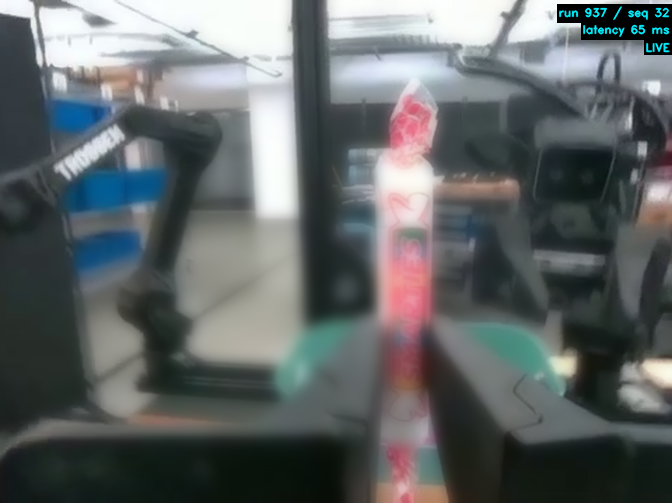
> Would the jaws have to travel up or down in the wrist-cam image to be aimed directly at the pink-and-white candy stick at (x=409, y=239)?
up
